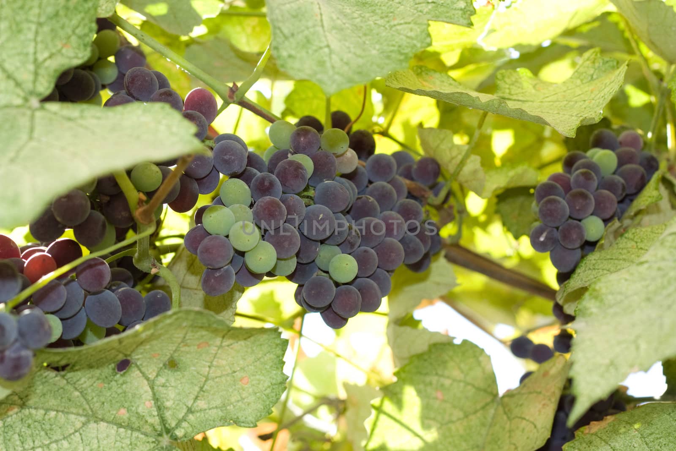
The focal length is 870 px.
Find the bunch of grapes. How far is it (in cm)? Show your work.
Location: (314, 217)
Opposite edges: (194, 217), (434, 223)
Size in pixels = √((434 − 194)² + (223 − 217)²) = 240 px
Physical size ≈ 11.7 cm
Distance from the camera = focal length × physical size / size in pixels = 870 × 11.7 / 240 = 42.4 cm
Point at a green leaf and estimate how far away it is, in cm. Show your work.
Location: (528, 93)
Opposite edges: (388, 85), (613, 93)
Size in pixels = √((613 − 388)² + (93 − 85)²) = 225 px
Physical size ≈ 11.5 cm
Distance from the camera = focal length × physical size / size in pixels = 870 × 11.5 / 225 = 44.5 cm
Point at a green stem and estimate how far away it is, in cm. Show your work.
Location: (71, 267)
Opposite edges: (5, 304), (154, 225)
Size in pixels = √((154 − 5)² + (304 − 225)²) = 169 px
Physical size ≈ 6.8 cm
Distance from the camera = focal length × physical size / size in pixels = 870 × 6.8 / 169 = 35.0 cm
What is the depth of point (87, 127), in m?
0.320
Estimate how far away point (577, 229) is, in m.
0.475
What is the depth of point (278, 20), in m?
0.365
